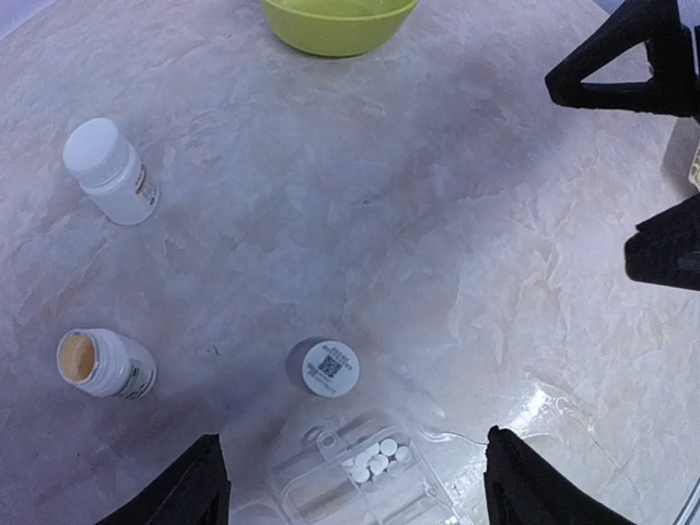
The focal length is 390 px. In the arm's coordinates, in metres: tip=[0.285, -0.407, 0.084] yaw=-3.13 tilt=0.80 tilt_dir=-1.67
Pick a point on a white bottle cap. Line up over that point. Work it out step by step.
White bottle cap: pixel (331, 365)
Where the gripper would land: (335, 429)
Error right in the image ≈ -0.003 m
Error up in the image ≈ 0.030 m
Image right, in the arm's axes = (cos(yaw), sin(yaw)) = (cos(-3.13), sin(-3.13)) = (-1.000, -0.012)
Image up, in the arm's axes = (-sin(yaw), cos(yaw)) = (0.012, -1.000)
Move = error right × image right + error up × image up = -0.003 × (-1.000, -0.012) + 0.030 × (0.012, -1.000) = (0.003, -0.030) m
Target = tip + move = (0.285, -0.407) + (0.003, -0.030) = (0.288, -0.437) m
Distance to move = √(0.003² + (-0.030)²) = 0.030 m
Lined up before the move (within 0.02 m)? 0.030 ≥ 0.02, so no
